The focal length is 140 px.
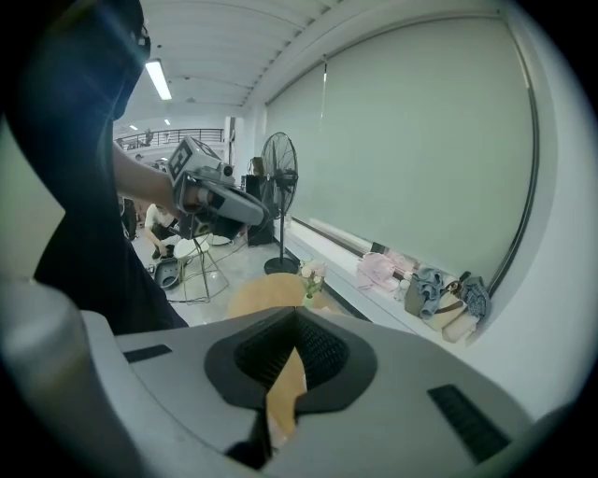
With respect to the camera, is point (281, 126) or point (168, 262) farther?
point (281, 126)

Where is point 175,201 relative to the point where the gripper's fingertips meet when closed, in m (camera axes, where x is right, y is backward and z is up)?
(-0.174, -0.059, 0.108)

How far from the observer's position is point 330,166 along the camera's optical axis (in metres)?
1.32

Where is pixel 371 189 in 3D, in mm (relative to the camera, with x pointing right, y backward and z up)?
(594, -1042, 393)

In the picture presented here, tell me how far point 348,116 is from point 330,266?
4.646 feet

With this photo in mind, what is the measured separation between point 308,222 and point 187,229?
5.496 feet

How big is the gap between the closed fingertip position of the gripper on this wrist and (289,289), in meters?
0.75

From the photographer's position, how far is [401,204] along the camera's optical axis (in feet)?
2.89

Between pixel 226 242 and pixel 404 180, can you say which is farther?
pixel 226 242

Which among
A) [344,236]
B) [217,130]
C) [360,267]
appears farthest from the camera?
[217,130]

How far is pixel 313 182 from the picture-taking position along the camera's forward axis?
5.152 feet

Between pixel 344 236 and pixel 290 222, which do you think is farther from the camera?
pixel 290 222

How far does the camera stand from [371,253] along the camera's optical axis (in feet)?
3.69

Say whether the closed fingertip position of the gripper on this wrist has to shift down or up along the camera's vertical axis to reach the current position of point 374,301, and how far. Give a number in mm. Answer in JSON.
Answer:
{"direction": "down", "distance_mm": 427}

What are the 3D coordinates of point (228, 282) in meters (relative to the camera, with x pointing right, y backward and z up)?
(-0.748, -1.386, -0.474)

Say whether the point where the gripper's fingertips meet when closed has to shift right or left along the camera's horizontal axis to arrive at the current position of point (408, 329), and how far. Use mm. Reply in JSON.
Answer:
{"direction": "right", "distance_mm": 767}

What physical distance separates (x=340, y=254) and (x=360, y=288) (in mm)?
426

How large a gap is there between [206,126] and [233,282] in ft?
23.32

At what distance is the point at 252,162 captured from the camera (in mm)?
1736

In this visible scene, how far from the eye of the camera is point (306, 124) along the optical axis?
1.45m

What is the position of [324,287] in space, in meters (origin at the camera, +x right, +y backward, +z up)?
(0.277, -1.427, -0.516)

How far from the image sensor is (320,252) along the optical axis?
1.38m

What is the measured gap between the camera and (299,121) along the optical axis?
1.53 metres

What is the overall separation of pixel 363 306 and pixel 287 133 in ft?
7.68

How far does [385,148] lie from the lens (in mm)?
859

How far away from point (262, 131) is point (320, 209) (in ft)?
7.18

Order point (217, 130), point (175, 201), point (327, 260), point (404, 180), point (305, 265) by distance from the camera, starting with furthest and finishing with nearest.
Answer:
1. point (217, 130)
2. point (327, 260)
3. point (404, 180)
4. point (305, 265)
5. point (175, 201)
